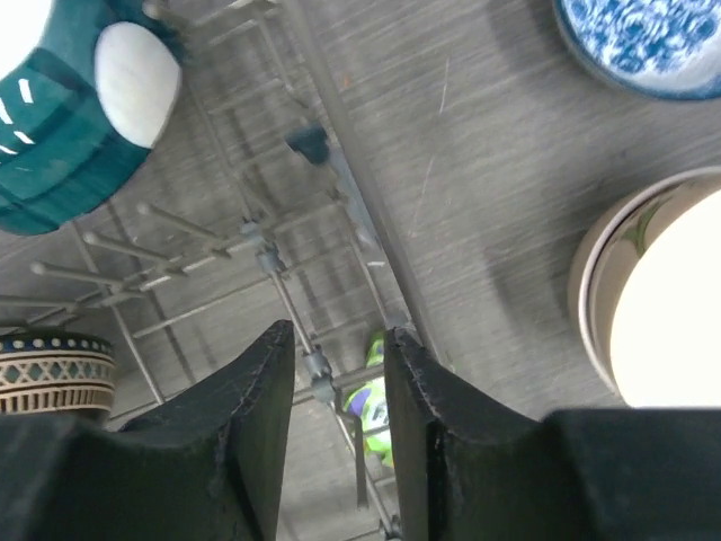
Seen from the camera, the spot at pixel (51, 306) lies at a depth of 29.1cm.
The spot at pixel (229, 122) is at a depth of 27.4cm.
Measured point to point, the spot at pixel (51, 306) and the spot at pixel (392, 100) are 23.7cm apart.
The distance between the lens and the spot at pixel (483, 410) is 8.1cm.
Relative to the camera, the spot at pixel (392, 100) sits at a depth of 26.9cm.
Seen from the camera, the spot at pixel (323, 320) lies at a depth of 28.8cm.
